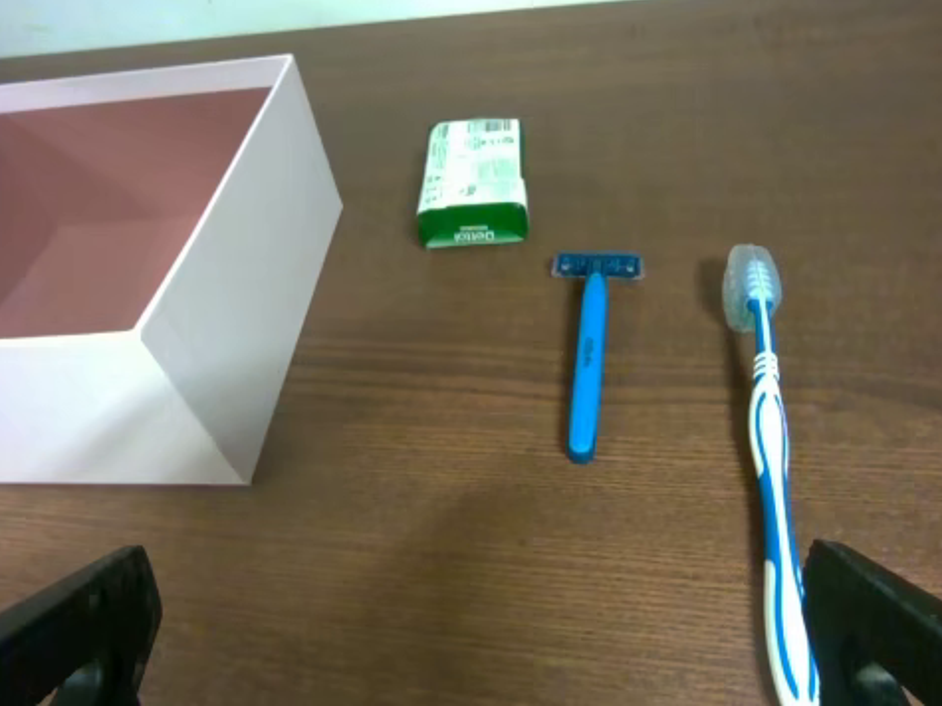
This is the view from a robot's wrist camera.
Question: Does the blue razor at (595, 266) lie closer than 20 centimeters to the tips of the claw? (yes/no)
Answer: No.

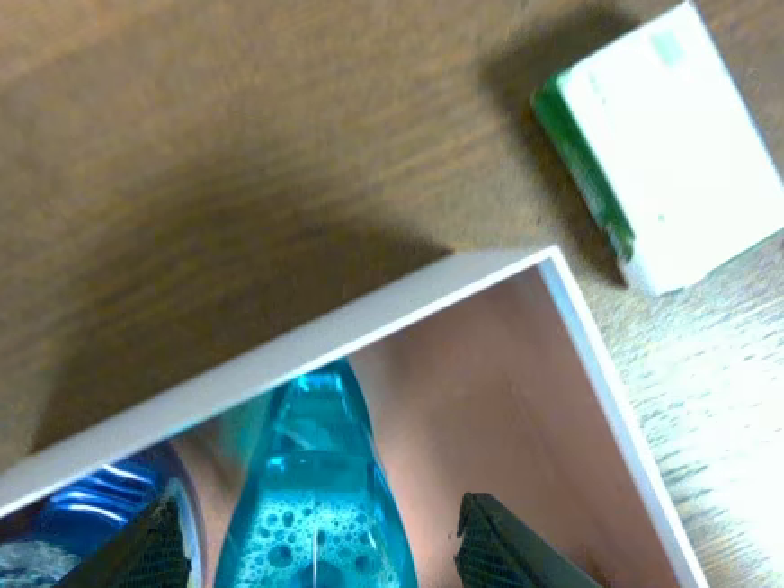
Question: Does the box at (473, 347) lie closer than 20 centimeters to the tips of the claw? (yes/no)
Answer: Yes.

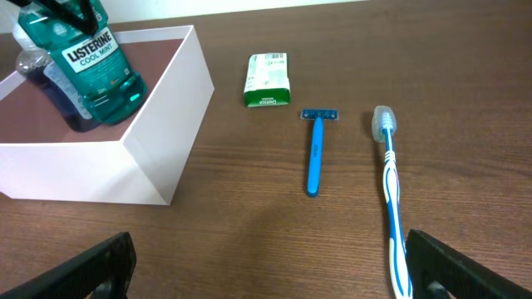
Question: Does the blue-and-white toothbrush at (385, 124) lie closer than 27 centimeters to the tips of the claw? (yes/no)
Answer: Yes.

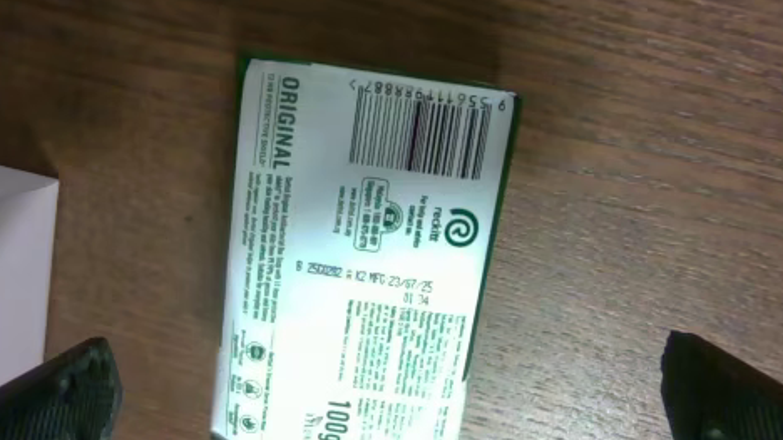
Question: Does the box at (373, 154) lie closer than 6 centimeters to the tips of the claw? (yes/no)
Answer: Yes.

